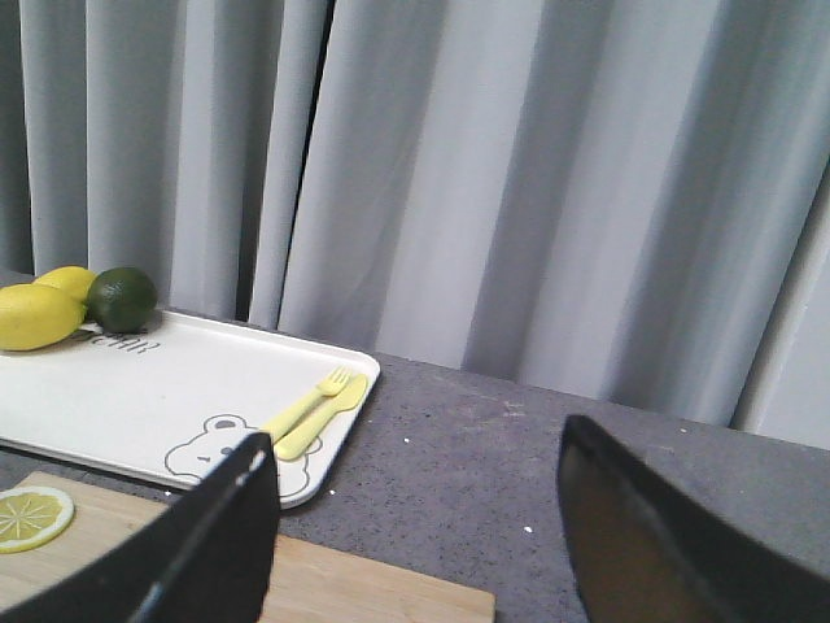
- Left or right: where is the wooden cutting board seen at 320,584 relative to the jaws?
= left
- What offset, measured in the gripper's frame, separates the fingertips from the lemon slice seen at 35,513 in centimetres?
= left 24.0; down 19.8; forward 23.1
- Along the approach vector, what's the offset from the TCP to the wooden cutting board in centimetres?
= 20.5
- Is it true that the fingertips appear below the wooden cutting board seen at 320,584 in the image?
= no
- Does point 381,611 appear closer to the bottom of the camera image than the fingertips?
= yes
